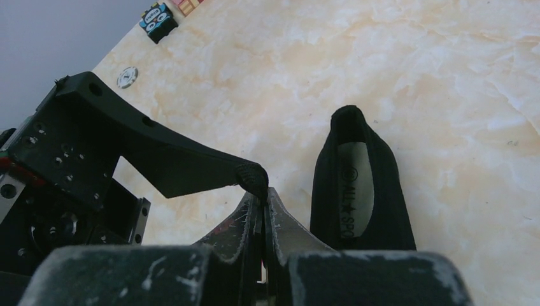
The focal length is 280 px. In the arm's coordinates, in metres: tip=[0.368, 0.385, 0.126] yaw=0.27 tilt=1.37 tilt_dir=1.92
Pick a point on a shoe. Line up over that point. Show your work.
Shoe: pixel (358, 208)
Going straight down, the gripper lands at: (309, 232)
Error right in the picture ~ 0.044 m
Error up in the picture ~ 0.015 m
Picture right, in the arm's axes = (cos(yaw), sin(yaw)) = (cos(0.27), sin(0.27)) = (0.964, 0.267)
Picture up, in the arm's axes = (-sin(yaw), cos(yaw)) = (-0.267, 0.964)
Move = error right * picture right + error up * picture up = 0.044 * (0.964, 0.267) + 0.015 * (-0.267, 0.964) = (0.038, 0.026) m
New position = tip + move = (0.368, 0.385) + (0.038, 0.026) = (0.406, 0.411) m
Length of the move = sqrt(0.038**2 + 0.026**2) = 0.046 m
Lined up already (within 0.02 m)? 0.046 >= 0.02, so no
